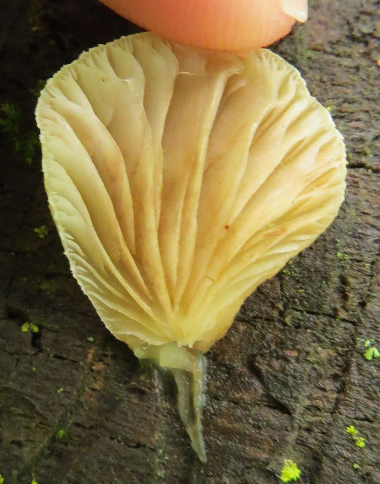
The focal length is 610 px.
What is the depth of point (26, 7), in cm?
4.8
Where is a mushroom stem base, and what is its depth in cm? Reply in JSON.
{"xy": [185, 384], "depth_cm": 4.3}
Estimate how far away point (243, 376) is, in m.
0.043
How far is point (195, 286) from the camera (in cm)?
4.1
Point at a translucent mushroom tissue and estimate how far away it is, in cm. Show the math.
Location: (184, 189)
Opposite edges: (190, 47), (199, 454)
Span in the image = √((199 - 190)² + (454 - 47)²) = 407 px
Actual span ≈ 2.7 cm
Distance = focal length · actual span / span in the image = 610 · 2.7 / 407 = 4.0 cm
